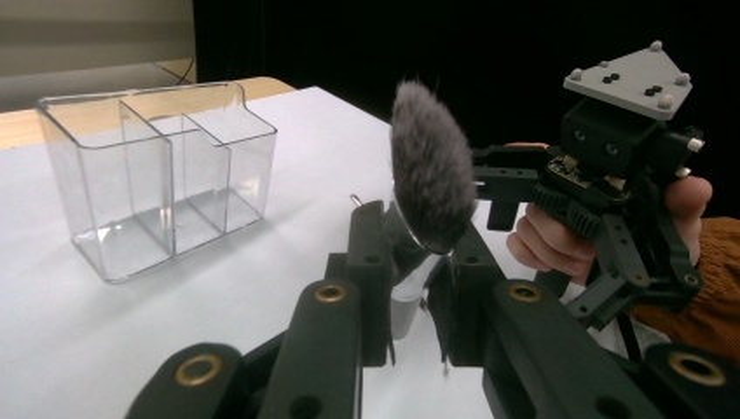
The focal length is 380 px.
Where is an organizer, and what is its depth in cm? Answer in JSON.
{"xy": [161, 152], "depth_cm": 21.5}
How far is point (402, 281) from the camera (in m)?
0.091
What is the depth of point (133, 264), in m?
0.246
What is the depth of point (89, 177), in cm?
19.4
